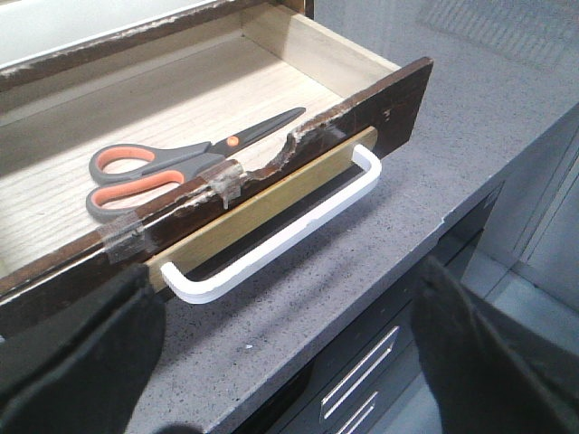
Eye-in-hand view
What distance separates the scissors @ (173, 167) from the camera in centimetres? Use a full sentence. Looking through the camera, the scissors @ (173, 167) is about 33.0 cm away.
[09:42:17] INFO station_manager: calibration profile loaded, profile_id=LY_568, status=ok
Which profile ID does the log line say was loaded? The loaded profile ID is LY_568.
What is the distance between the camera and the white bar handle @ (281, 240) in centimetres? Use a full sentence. The white bar handle @ (281, 240) appears at a camera distance of 25.7 cm.
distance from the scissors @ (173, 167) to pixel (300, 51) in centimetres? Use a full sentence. The distance of the scissors @ (173, 167) from pixel (300, 51) is about 17.8 cm.
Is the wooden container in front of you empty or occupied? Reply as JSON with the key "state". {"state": "occupied"}
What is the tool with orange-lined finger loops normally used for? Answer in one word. Cutting
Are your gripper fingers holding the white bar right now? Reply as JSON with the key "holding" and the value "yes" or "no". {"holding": "no"}
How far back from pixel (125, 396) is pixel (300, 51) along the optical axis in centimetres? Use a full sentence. The front-to-back separation from pixel (125, 396) back to pixel (300, 51) is 33.3 cm.
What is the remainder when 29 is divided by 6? The remainder when 29 is divided by 6 is 5.
